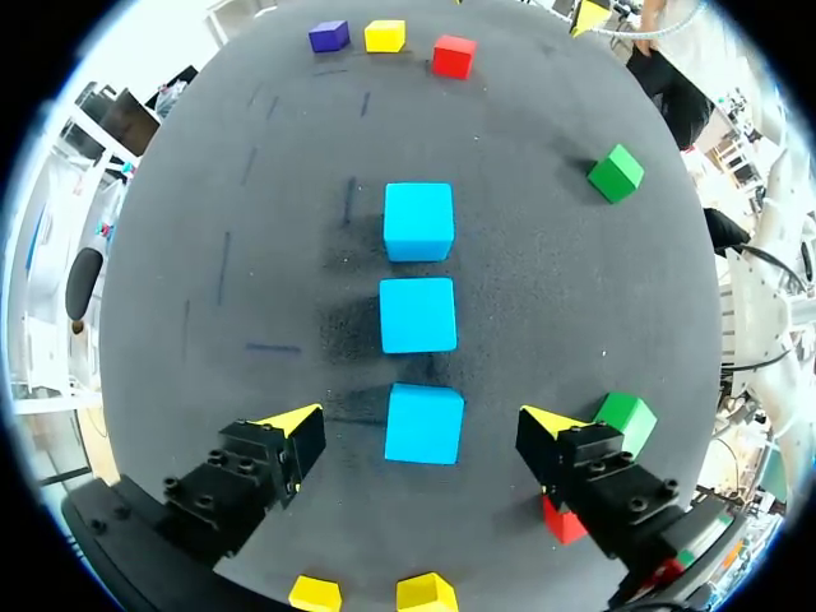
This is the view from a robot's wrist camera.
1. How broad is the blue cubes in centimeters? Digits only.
3.0
